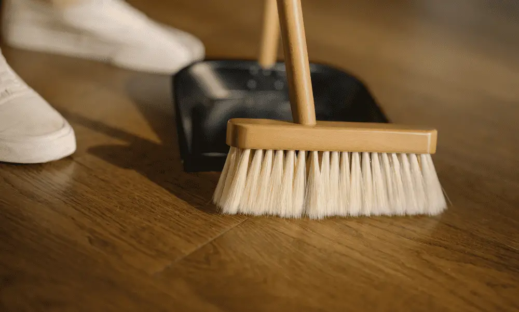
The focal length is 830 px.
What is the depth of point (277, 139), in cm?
87.6
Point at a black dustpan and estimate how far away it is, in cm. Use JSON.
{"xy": [254, 102], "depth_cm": 119.2}
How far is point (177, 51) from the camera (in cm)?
130.3
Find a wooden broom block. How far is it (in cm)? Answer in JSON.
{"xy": [331, 137], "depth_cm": 88.4}
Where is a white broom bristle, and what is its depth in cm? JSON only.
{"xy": [327, 184], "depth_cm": 89.8}
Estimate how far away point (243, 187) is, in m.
0.889
